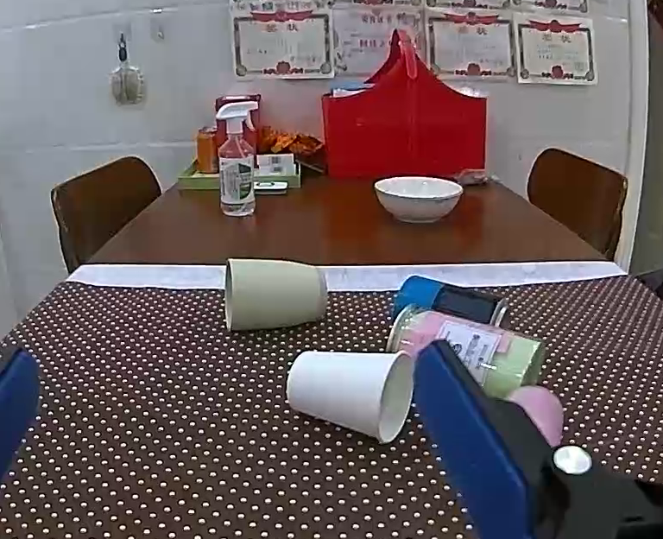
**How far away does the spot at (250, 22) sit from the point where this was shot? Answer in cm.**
134.4 centimeters from the camera.

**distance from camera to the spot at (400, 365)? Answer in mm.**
Roughly 438 millimeters.

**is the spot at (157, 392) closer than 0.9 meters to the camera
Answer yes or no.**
Yes.

